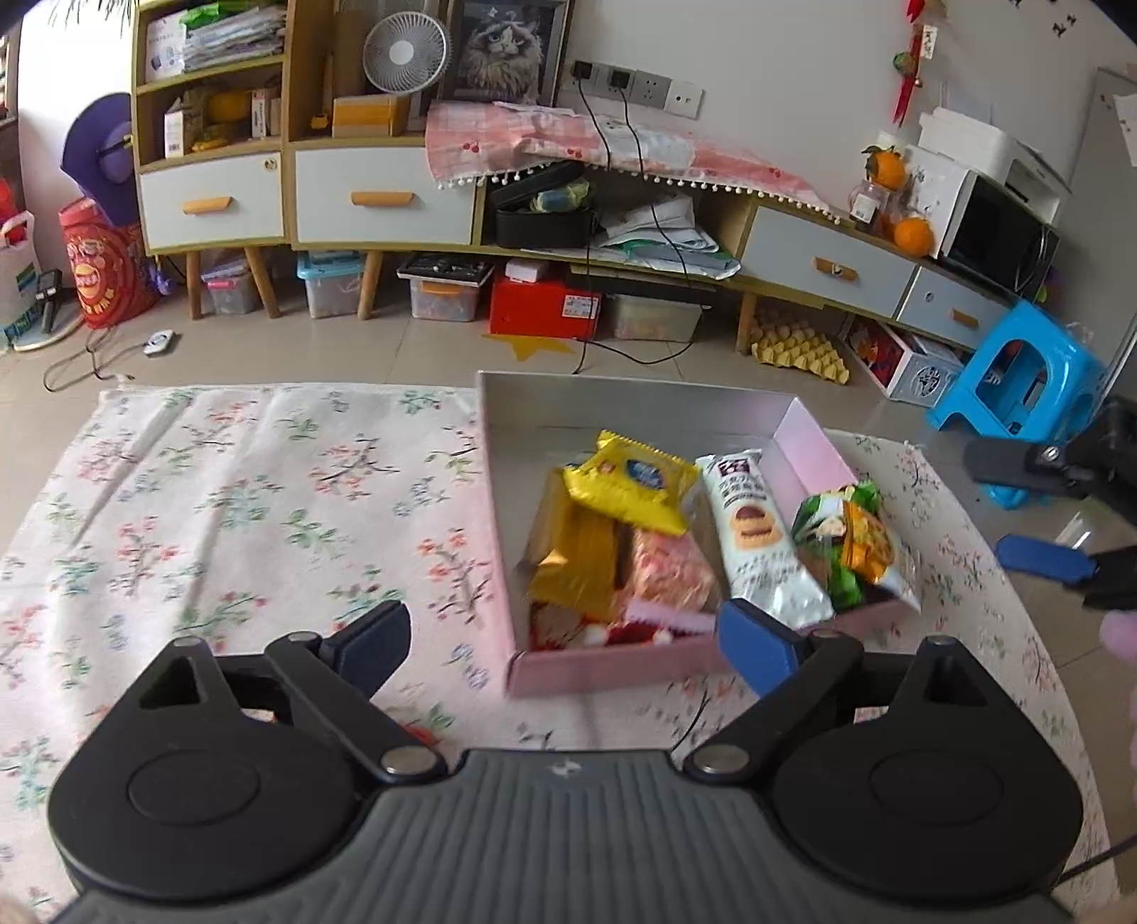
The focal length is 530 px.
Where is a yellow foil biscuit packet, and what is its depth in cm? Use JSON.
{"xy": [570, 550], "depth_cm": 23.8}
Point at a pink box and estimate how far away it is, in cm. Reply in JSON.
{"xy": [539, 421], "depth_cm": 35.8}
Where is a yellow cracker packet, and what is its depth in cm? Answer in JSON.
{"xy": [629, 482], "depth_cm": 26.3}
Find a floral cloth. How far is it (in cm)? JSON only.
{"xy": [239, 517], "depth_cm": 26.7}
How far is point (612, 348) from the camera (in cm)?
110.6
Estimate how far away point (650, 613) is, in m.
0.219
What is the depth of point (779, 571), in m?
0.227
